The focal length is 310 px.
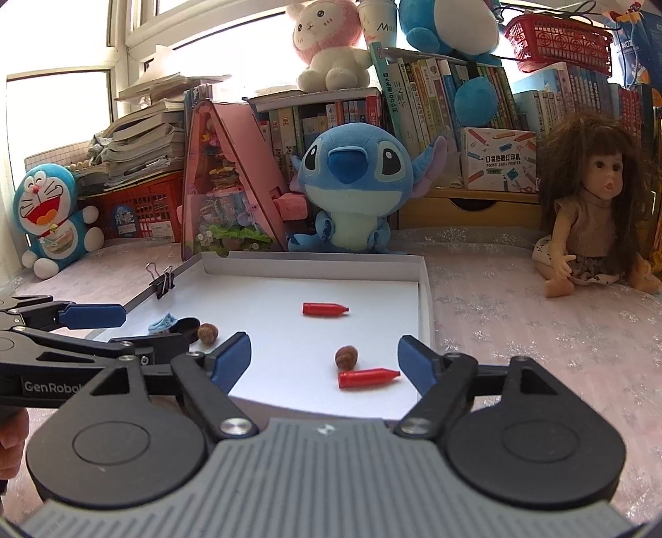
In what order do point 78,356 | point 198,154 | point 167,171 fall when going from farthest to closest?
1. point 167,171
2. point 198,154
3. point 78,356

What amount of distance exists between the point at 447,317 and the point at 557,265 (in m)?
0.156

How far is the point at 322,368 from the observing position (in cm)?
23.5

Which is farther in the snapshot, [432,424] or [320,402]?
[320,402]

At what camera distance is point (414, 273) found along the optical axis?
0.342 meters

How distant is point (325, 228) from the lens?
37.7cm

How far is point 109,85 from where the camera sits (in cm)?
63.4

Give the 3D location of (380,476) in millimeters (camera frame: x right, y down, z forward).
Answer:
(9, 36, 43)

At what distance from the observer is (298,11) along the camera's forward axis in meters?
0.497

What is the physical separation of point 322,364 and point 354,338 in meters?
0.041

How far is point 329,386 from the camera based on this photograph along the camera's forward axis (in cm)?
21.6

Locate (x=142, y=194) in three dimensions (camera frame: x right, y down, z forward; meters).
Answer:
(-0.373, -0.139, 0.528)

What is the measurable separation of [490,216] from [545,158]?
128mm

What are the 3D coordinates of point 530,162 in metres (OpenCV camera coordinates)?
(0.306, -0.154, 0.373)

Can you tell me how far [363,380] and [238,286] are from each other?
0.218 metres

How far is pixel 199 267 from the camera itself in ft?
1.313

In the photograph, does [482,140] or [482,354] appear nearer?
[482,354]

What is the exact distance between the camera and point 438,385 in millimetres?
74

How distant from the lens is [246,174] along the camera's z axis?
1.230 ft

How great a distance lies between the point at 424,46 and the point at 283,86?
0.299 meters

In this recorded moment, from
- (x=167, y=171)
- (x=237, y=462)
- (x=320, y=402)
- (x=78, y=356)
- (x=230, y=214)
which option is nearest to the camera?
(x=237, y=462)

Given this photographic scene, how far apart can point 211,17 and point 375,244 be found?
2.365ft
